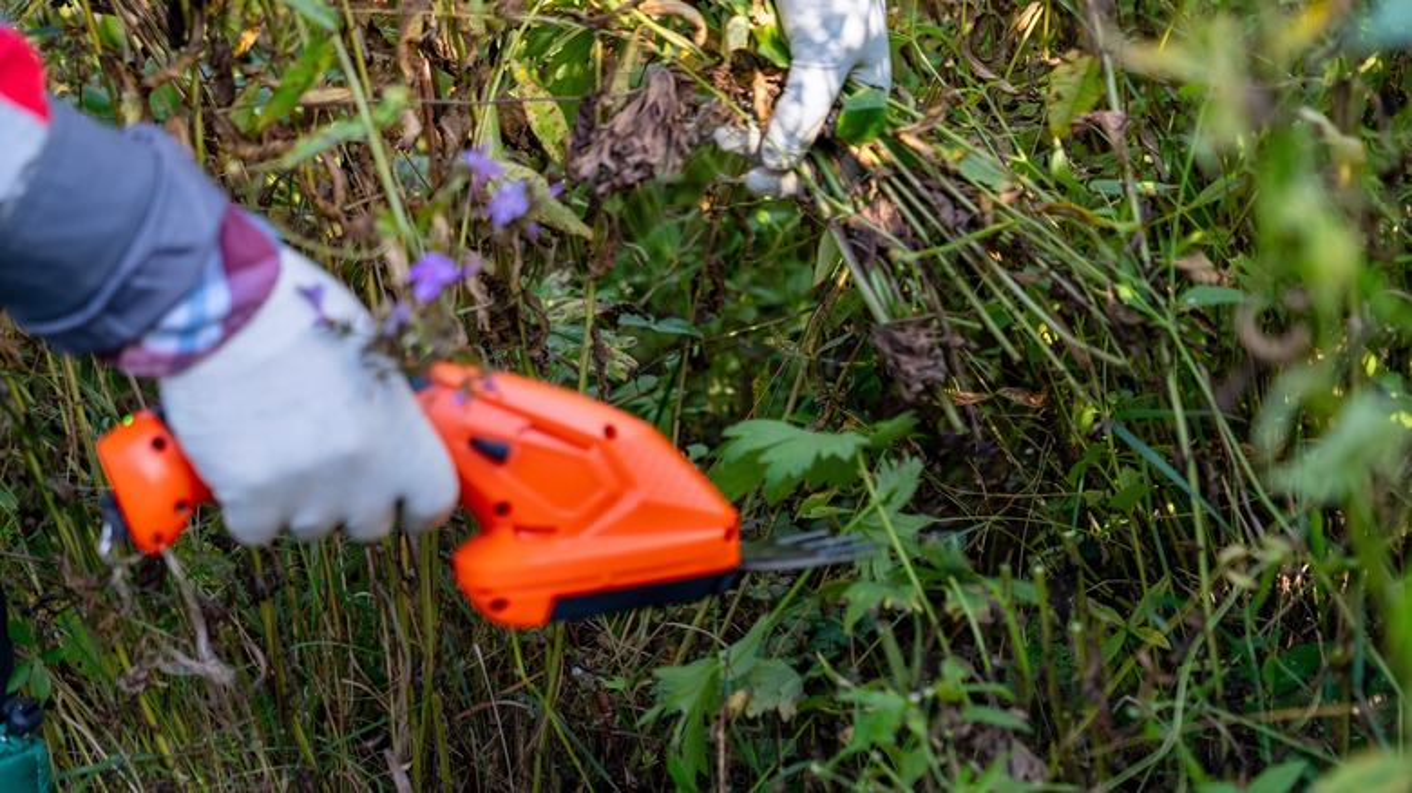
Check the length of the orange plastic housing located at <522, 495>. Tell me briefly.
About 30.9 centimeters.

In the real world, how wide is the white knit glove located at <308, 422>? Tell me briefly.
11.1 centimeters or so.

